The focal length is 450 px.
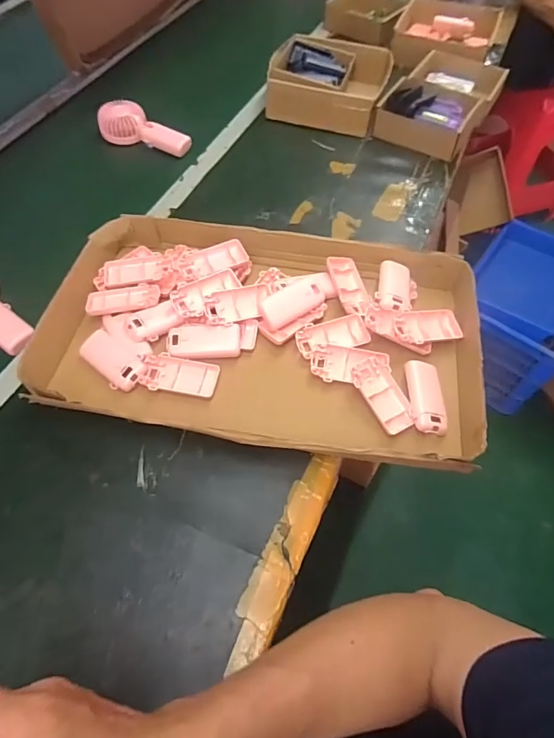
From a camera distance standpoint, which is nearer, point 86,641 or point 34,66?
point 86,641

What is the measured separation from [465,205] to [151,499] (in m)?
1.301

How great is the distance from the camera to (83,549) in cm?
45.7

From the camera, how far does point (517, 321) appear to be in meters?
1.172

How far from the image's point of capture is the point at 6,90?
3.943ft

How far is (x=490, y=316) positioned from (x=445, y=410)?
0.808 meters

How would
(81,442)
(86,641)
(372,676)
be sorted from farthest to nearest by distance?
1. (81,442)
2. (86,641)
3. (372,676)

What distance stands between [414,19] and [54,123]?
2.818 feet

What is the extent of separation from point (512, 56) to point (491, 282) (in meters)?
0.724

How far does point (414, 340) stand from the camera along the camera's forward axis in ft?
1.869

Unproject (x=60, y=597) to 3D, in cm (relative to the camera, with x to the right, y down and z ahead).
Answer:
(-20.9, 21.9, 43.0)

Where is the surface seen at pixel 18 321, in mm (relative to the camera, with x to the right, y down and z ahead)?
(-365, -67, 630)

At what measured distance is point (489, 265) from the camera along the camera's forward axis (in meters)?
1.333

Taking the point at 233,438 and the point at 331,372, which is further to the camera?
the point at 331,372

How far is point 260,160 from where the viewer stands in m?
0.816

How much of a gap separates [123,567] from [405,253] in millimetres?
530

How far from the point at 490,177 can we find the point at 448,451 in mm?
1092

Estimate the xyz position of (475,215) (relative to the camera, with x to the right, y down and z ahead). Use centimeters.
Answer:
(60.3, -46.8, 136.0)

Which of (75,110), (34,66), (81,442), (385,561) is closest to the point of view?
(81,442)

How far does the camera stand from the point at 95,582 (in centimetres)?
43.8

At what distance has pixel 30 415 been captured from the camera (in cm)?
52.9

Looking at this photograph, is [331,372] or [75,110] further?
[75,110]

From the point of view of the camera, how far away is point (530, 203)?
1725 millimetres
